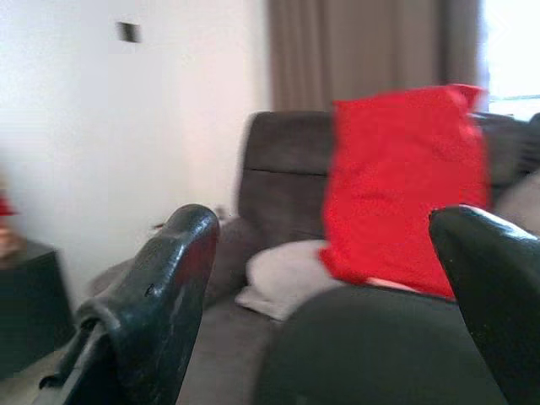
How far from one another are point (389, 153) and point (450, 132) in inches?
6.17

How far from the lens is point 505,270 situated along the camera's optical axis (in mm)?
69

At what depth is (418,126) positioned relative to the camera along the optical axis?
867 mm

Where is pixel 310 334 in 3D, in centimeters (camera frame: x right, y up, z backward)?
(4.8, -16.0, -40.2)

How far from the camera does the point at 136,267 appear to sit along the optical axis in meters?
0.065

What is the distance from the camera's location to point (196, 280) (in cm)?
7.8

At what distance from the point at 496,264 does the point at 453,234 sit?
0.055ft

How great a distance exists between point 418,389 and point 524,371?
314 millimetres

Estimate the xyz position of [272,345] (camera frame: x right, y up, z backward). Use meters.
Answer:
(0.002, -0.184, -0.427)

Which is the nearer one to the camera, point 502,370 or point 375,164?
point 502,370

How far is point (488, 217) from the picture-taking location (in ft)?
0.270

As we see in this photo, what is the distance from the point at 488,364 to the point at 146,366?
7.6 cm

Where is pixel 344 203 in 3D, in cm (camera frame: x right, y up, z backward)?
(19.4, -1.0, -88.5)

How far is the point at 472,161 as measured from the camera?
0.830 m

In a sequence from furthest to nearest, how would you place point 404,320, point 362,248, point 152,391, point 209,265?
point 362,248
point 404,320
point 209,265
point 152,391

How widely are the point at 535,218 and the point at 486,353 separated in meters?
0.796

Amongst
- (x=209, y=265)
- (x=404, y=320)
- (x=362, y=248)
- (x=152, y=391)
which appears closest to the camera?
(x=152, y=391)

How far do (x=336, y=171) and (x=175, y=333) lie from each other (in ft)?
3.000

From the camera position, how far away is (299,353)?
1.325 feet

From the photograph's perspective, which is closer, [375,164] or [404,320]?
[404,320]

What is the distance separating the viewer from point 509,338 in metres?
0.070

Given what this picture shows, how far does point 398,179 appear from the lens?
85.1cm

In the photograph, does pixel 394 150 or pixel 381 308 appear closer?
pixel 381 308
